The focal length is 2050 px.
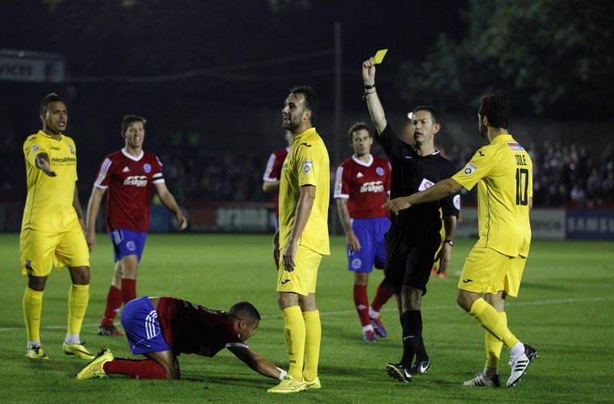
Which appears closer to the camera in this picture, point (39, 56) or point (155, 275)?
point (155, 275)

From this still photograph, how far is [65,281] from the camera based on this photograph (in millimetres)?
35187

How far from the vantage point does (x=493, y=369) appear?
16.5 metres

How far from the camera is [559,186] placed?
71625mm

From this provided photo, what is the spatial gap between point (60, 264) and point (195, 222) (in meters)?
51.5

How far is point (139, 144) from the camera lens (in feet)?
76.5

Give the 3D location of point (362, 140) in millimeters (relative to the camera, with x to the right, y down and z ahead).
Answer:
(624, -696, 23047)

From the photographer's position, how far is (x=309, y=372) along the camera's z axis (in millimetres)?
16156

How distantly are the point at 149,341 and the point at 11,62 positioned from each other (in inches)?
2105

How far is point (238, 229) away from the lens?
71.6 meters

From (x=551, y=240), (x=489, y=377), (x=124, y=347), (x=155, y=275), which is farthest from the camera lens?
(x=551, y=240)

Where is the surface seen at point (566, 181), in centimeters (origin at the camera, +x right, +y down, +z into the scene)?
(911, -72, 7175)

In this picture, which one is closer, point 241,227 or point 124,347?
point 124,347

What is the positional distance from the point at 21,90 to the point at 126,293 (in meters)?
55.7

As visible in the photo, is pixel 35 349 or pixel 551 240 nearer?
pixel 35 349

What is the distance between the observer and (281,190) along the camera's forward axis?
16.3 meters

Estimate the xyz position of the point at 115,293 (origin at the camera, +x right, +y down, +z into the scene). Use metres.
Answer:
(-2.16, 1.04, 23.16)

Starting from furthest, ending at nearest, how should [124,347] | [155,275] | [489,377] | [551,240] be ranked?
[551,240]
[155,275]
[124,347]
[489,377]

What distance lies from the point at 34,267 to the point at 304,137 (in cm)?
426

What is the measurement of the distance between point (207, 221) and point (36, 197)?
171 ft

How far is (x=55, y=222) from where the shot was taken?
1939 centimetres

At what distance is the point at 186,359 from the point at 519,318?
773cm

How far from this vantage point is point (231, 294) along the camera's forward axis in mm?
30969
